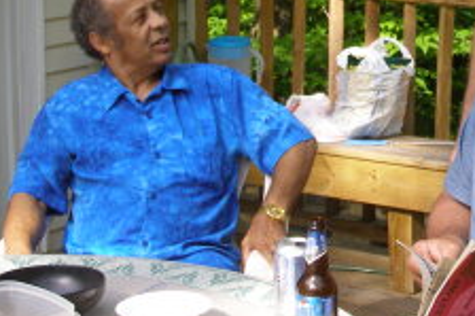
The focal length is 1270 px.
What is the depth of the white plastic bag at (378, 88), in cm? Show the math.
Opposite edges: (379, 37), (379, 138)
Real size ≈ 35.2 cm
Size in the image = 138 − 37 = 101 px
Distance = focal length × real size / size in the image = 1270 × 35.2 / 101 = 442.6 cm
